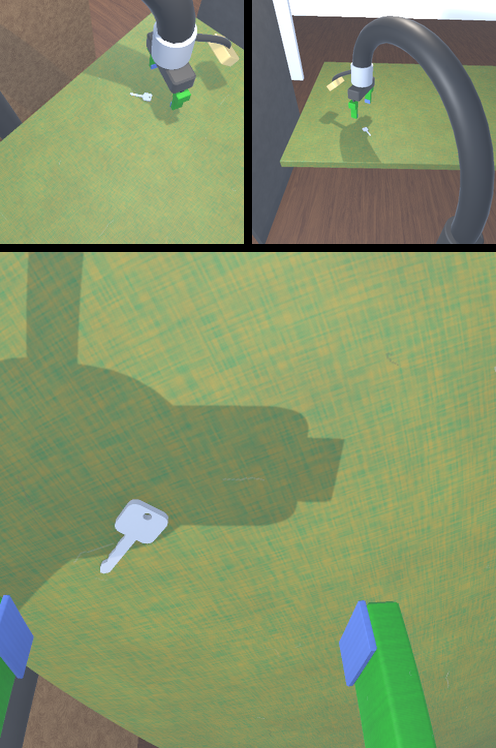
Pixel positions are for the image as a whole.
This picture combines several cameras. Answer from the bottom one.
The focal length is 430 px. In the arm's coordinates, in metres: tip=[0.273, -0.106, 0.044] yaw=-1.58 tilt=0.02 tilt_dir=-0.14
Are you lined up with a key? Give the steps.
Key: at (135, 529)
Going straight down, the gripper lands at: (190, 471)
Error right in the image: about -0.025 m
Error up in the image: about -0.029 m
Image right, in the arm's axes = (cos(yaw), sin(yaw)) = (cos(-1.58), sin(-1.58)) = (-0.009, -1.000)
Image up, in the arm's axes = (-sin(yaw), cos(yaw)) = (1.000, -0.009)
Move = error right * image right + error up * image up = -0.025 * (-0.009, -1.000) + (-0.029) * (1.000, -0.009) = (-0.029, 0.025) m
Goal = tip + move = (0.273, -0.106) + (-0.029, 0.025) = (0.244, -0.081) m
Distance to move = sqrt((-0.029)^2 + 0.025^2) = 0.038 m
Lined up (within 0.02 m)? 0.038 >= 0.02, so no
